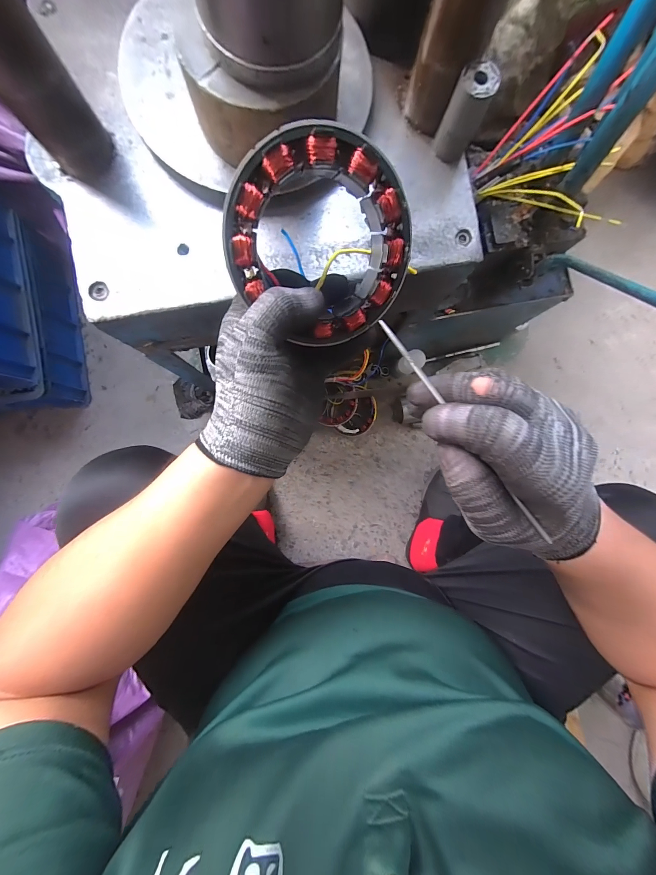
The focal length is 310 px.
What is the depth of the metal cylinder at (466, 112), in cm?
33.4
